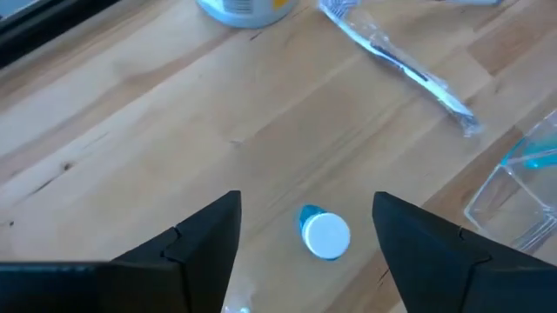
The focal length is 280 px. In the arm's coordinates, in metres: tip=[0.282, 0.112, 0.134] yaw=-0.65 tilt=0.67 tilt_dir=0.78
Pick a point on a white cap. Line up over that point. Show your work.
White cap: pixel (326, 235)
Where the gripper would land: (276, 231)
Offset right in the image ≈ 0.017 m
Offset up in the image ≈ -0.009 m
Image right, in the arm's axes = (cos(yaw), sin(yaw)) = (cos(-0.65), sin(-0.65)) = (0.796, -0.605)
Image up, in the arm's axes = (-sin(yaw), cos(yaw)) = (0.605, 0.796)
Move = offset right × image right + offset up × image up = 0.017 × (0.796, -0.605) + (-0.009) × (0.605, 0.796) = (0.008, -0.017) m
Target = tip + move = (0.282, 0.112) + (0.008, -0.017) = (0.290, 0.095) m
Length of the move = √(0.008² + (-0.017)²) = 0.019 m
Lined up before moving (within 0.02 m)? 0.019 < 0.02, so yes
